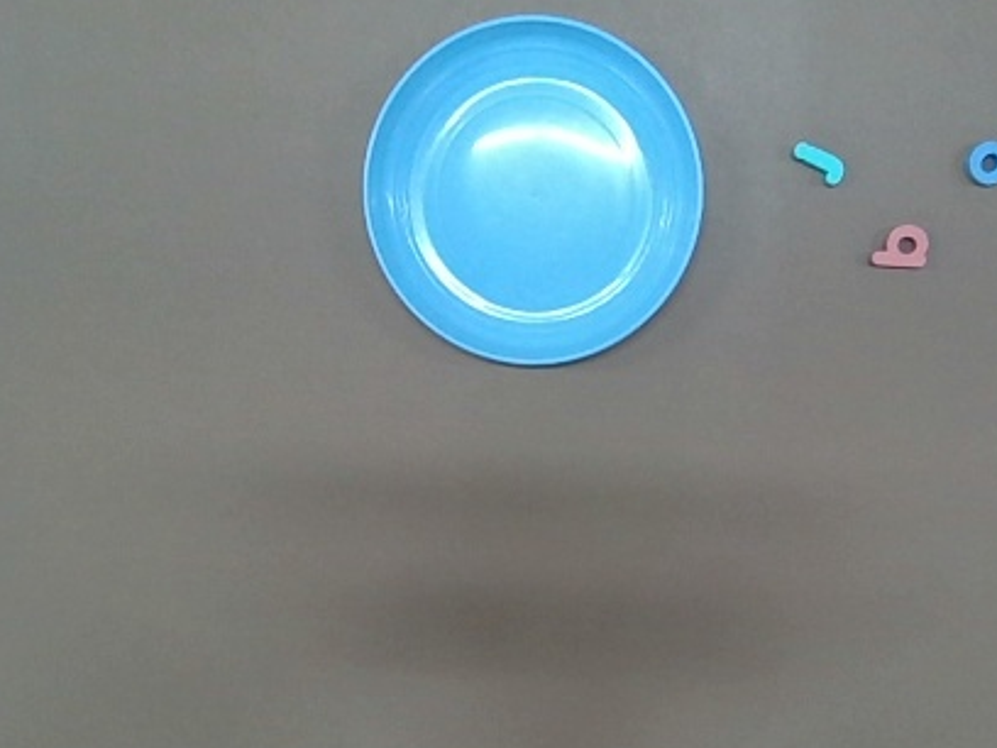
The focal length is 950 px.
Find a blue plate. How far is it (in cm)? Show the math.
Pixel: (531, 179)
Endpoints: (533, 15), (533, 363)
Span in the image = 363 - 15 = 348 px
Actual span ≈ 19.8 cm
Distance from the camera = focal length × actual span / span in the image = 950 × 19.8 / 348 = 54.1 cm
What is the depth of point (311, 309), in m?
0.587
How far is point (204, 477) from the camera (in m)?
0.609
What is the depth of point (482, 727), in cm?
63.9
